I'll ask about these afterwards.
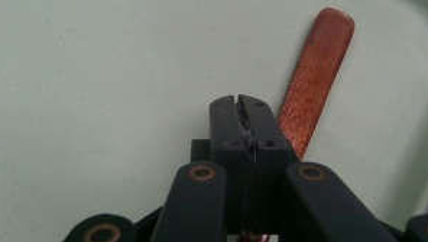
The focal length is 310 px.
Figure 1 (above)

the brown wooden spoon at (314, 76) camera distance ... 0.120 meters
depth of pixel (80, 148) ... 0.115 meters
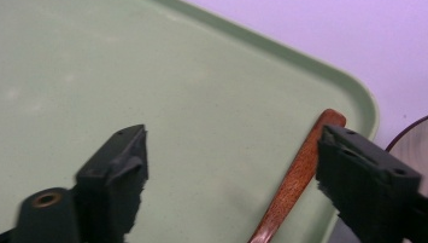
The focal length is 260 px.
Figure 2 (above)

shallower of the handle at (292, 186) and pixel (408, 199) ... Pixel (408, 199)
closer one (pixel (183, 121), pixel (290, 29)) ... Pixel (183, 121)
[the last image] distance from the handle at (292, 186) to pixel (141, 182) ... 0.093 meters
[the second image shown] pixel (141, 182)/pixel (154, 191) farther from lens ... Pixel (154, 191)
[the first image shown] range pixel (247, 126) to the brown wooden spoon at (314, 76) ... 0.049 meters
